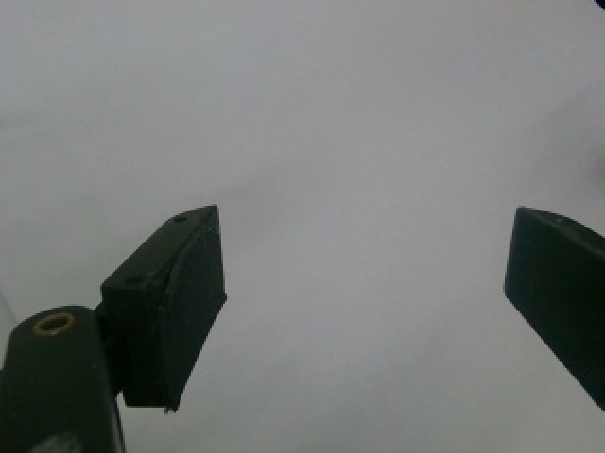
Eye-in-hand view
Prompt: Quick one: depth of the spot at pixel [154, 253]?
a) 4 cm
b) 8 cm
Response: b) 8 cm

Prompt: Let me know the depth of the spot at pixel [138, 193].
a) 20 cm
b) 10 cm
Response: a) 20 cm

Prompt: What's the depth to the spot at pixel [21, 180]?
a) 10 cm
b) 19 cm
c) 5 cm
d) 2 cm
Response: b) 19 cm

